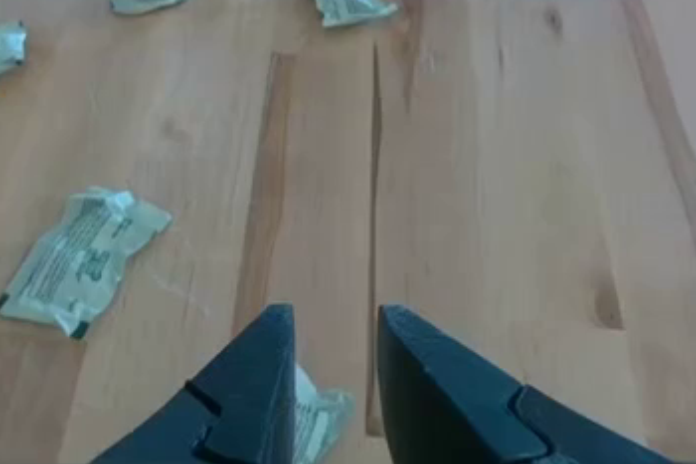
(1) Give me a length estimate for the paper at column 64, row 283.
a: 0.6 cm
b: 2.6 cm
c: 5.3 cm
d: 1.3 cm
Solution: c
